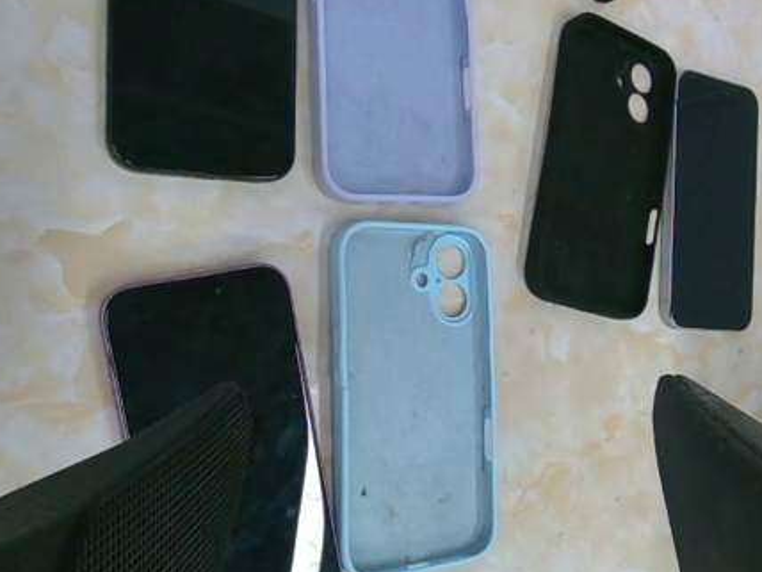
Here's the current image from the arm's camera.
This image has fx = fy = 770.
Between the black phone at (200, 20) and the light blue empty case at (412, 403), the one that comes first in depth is the black phone.
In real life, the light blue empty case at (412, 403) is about 15.4 cm long.
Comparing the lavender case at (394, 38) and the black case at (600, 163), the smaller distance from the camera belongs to the lavender case.
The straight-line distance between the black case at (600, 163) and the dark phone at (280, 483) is 22.7 cm.
